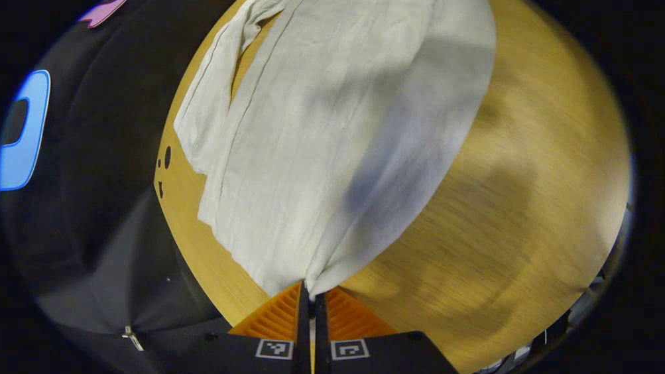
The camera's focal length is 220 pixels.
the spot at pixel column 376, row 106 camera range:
0.110 m.
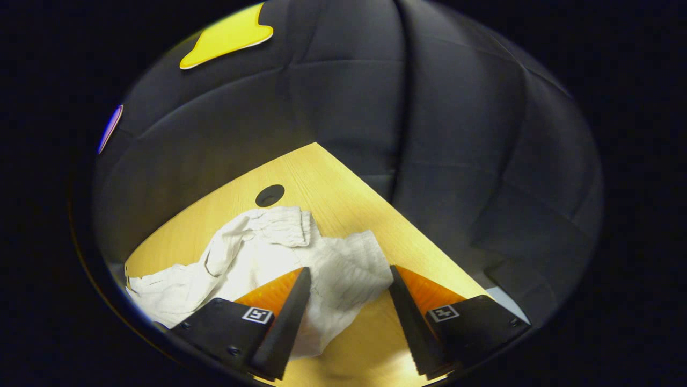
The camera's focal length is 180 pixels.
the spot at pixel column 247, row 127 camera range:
0.273 m.
